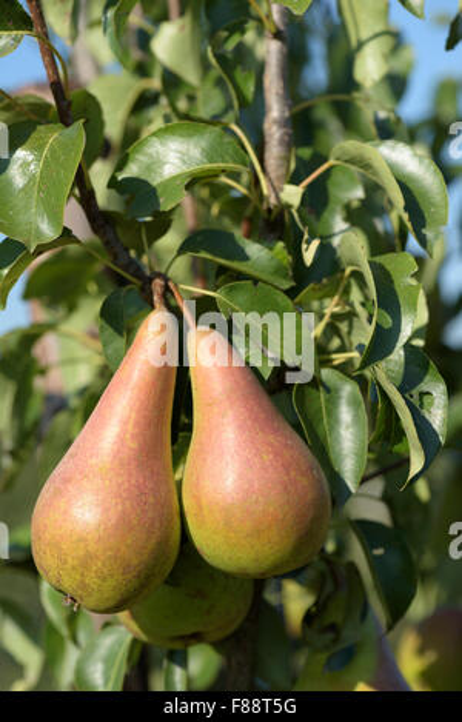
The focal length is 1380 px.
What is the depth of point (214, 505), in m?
0.555
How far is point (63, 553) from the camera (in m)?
0.548
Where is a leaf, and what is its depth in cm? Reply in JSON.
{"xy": [416, 404], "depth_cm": 60.3}
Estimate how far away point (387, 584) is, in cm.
67.8
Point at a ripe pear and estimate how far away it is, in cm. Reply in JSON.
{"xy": [116, 485], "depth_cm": 55.4}
